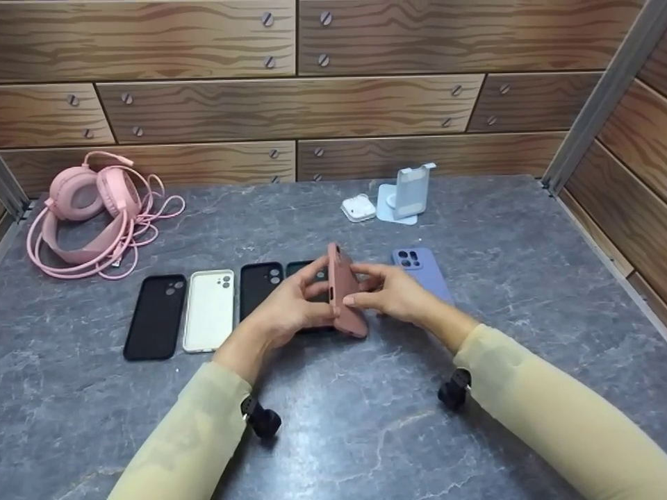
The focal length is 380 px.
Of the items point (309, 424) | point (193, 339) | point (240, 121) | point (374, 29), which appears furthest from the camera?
point (240, 121)

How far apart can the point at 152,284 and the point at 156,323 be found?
8.0cm

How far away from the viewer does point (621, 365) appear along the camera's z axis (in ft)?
1.989

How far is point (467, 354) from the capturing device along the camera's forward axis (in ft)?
1.544

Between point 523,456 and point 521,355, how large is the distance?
154 millimetres

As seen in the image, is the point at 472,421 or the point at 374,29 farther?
the point at 374,29

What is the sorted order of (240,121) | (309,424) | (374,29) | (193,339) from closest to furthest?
1. (309,424)
2. (193,339)
3. (374,29)
4. (240,121)

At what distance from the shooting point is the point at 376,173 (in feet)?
2.812

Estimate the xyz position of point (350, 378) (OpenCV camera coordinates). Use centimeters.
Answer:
(2.3, 18.4, 54.7)

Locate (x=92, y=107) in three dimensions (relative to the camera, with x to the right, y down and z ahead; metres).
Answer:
(-0.435, -0.257, 0.642)

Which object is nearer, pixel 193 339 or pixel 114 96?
pixel 193 339

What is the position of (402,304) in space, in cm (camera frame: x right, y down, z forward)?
(9.3, 7.4, 52.4)

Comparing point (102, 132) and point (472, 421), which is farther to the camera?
point (102, 132)

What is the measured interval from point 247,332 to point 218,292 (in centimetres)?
17.8

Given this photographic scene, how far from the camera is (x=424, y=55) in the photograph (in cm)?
67.3

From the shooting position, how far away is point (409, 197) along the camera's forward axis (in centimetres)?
75.2

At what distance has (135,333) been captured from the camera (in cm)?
55.4

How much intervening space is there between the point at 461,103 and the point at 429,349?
48.1 cm

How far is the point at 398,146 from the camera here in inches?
31.87

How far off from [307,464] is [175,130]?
610mm

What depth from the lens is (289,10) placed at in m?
0.586

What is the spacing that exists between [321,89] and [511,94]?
37.0 centimetres

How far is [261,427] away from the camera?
451mm
